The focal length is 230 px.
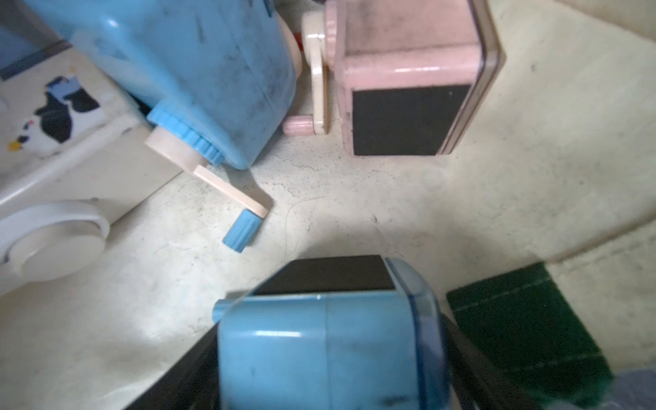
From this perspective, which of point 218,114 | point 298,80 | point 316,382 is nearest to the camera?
point 316,382

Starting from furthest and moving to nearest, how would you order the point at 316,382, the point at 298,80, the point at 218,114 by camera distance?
the point at 298,80
the point at 218,114
the point at 316,382

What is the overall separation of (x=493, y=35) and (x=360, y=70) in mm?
46

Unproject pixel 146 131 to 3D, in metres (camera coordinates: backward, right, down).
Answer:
(-0.103, -0.082, -0.029)

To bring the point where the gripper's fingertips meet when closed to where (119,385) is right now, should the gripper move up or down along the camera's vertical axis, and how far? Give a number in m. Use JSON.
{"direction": "down", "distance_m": 0.029}

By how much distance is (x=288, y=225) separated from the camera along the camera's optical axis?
11.8 centimetres

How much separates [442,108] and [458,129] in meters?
0.02

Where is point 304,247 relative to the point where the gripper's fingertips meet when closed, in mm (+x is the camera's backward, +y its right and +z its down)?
(-20, -13, -29)

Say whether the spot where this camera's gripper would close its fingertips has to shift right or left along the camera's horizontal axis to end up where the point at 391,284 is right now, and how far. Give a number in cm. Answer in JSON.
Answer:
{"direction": "right", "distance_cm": 1.9}

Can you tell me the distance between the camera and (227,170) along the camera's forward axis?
0.418 feet

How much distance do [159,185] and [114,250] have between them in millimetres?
38

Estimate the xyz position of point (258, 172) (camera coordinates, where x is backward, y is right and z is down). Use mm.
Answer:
(-127, -39, -15)

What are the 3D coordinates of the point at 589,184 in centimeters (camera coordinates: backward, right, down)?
(-10.2, 11.7, -0.6)

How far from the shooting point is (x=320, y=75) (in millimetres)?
126

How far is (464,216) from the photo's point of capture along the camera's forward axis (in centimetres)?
11.3

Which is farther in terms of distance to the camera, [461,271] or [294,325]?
[461,271]

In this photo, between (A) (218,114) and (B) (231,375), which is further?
(A) (218,114)

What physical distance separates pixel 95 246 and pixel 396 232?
0.485 ft

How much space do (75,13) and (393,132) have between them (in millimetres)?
107

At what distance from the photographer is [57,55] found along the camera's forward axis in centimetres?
9.5

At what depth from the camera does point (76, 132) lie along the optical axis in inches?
3.52

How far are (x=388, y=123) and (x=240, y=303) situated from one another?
8.4 cm

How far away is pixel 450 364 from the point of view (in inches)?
3.17

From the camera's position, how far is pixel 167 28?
6.6cm

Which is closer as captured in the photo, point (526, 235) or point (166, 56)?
point (166, 56)

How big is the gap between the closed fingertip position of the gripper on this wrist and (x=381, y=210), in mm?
58

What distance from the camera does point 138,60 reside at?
0.07m
